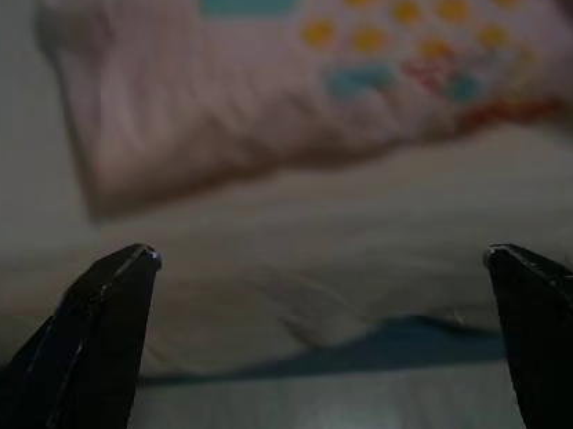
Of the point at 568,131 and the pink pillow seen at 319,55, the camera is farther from the point at 568,131.
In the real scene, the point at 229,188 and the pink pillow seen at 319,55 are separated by 103 mm, point to point.
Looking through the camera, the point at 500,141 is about 377 mm away.
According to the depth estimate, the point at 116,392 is 88 mm from the camera.
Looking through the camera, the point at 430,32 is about 315 mm away.
